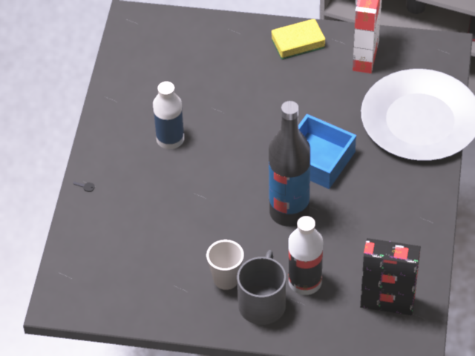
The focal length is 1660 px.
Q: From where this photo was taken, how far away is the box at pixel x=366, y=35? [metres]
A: 3.27
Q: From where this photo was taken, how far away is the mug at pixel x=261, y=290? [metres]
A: 3.03
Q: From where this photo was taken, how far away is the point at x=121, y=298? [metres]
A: 3.03
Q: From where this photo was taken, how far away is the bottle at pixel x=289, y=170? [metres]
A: 2.99
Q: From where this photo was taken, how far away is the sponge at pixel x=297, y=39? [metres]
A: 3.38
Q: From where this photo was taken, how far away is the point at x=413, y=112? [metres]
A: 3.29
